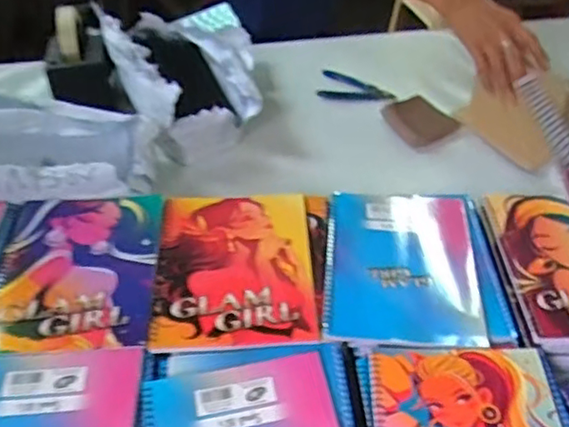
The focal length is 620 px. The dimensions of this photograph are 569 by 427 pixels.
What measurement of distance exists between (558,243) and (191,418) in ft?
1.306

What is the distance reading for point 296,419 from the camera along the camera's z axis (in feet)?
1.604

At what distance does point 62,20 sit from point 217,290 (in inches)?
19.35

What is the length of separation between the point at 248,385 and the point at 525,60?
21.71 inches

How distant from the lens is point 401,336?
547 mm

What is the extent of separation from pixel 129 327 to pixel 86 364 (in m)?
0.047

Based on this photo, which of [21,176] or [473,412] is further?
[21,176]

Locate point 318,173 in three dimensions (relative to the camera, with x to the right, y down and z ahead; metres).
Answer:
(0.046, -0.053, 0.821)

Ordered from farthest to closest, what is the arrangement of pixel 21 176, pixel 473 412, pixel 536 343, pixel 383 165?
pixel 383 165 → pixel 21 176 → pixel 536 343 → pixel 473 412

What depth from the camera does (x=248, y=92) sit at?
82.0cm

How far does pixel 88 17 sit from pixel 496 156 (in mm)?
621

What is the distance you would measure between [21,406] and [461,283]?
398mm

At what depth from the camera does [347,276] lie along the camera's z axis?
59.7cm

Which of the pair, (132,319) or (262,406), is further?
(132,319)

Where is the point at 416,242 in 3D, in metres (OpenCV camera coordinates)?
(0.137, 0.030, 0.630)

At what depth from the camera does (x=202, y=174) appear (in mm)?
813

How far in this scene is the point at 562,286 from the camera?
588 millimetres

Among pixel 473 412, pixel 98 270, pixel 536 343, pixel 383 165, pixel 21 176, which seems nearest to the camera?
pixel 473 412

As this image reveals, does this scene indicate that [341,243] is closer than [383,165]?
Yes

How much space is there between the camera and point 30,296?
1.908ft

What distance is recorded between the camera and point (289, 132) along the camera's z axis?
2.890 ft

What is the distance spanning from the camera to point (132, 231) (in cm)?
64.5

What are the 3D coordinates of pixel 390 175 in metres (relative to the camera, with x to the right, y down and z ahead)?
(0.141, -0.051, 0.817)
